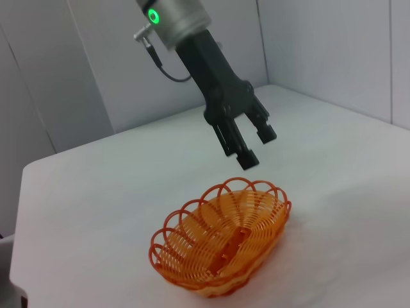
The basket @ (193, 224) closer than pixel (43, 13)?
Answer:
Yes.
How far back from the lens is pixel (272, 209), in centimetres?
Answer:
43.1 centimetres.
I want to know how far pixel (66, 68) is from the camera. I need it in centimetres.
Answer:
110.5 centimetres.
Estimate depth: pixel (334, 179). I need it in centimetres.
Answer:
50.6 centimetres.
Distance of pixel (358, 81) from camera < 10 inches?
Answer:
No.
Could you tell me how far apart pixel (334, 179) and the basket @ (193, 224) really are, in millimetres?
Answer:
198 millimetres.
